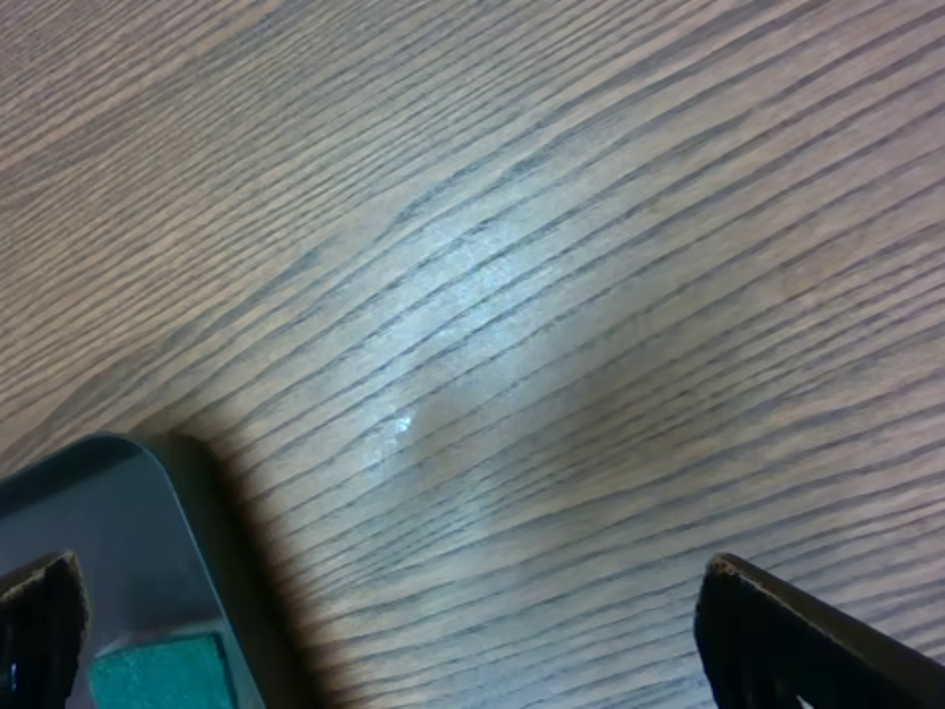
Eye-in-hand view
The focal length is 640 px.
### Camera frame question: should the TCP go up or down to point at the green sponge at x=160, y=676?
down

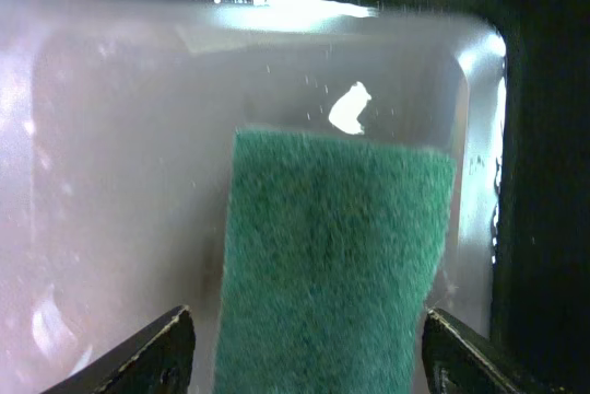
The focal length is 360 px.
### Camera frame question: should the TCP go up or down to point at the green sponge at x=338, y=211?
up

